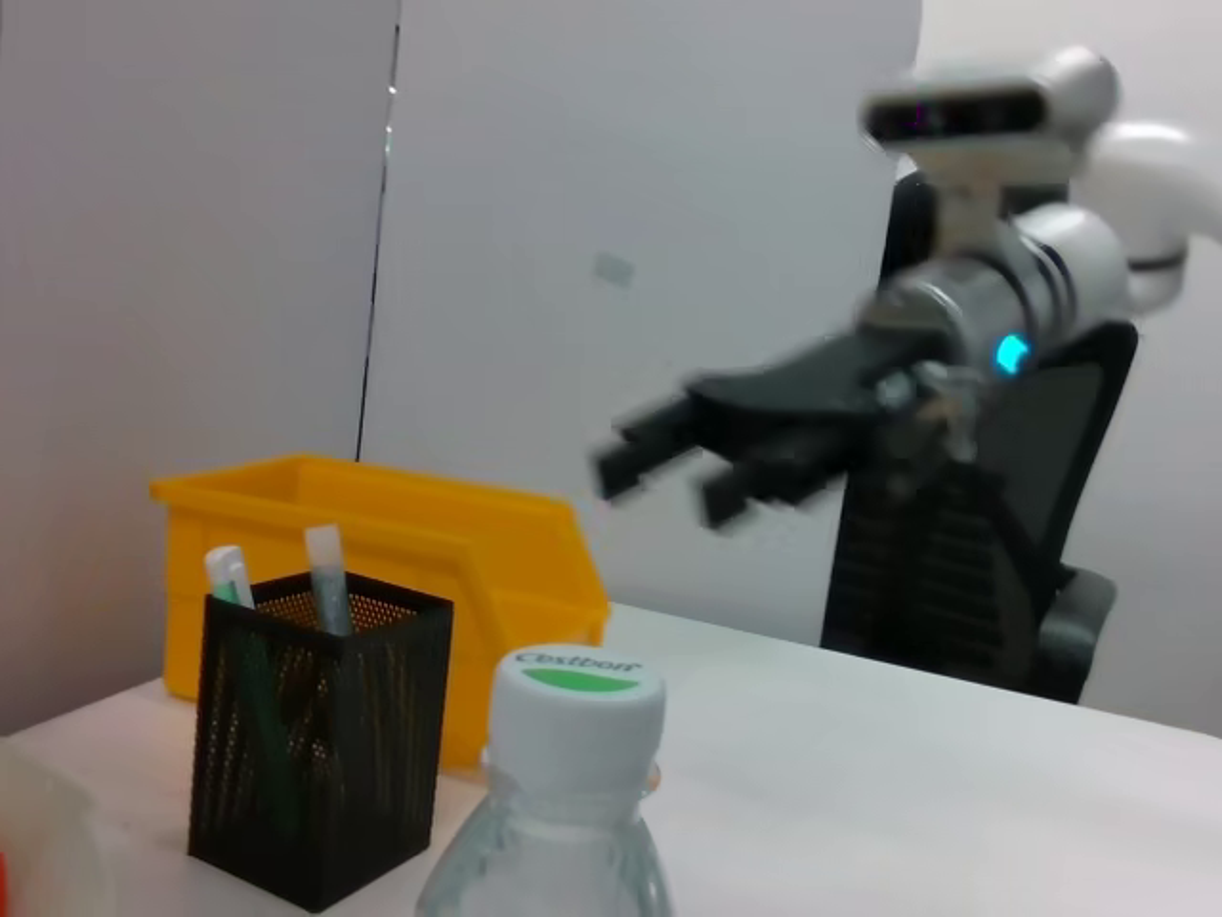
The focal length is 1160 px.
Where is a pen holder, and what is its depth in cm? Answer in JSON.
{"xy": [316, 767], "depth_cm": 44.0}
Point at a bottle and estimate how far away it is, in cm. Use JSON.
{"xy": [564, 805], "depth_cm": 19.8}
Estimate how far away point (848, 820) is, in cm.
58.1
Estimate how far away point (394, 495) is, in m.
0.706
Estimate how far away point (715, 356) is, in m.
0.910
